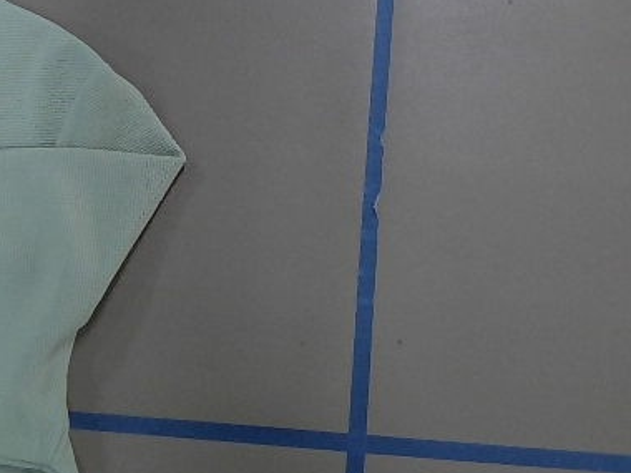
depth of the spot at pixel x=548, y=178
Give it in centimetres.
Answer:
About 45.0 cm.
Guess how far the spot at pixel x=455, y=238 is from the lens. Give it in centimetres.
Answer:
44.6 cm.
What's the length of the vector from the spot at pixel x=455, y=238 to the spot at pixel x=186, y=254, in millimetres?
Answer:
Roughly 156 mm in a straight line.
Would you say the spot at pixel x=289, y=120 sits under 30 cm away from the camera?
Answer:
nope
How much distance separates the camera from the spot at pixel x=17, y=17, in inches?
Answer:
Approximately 18.2 in.
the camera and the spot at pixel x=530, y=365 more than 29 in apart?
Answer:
nope
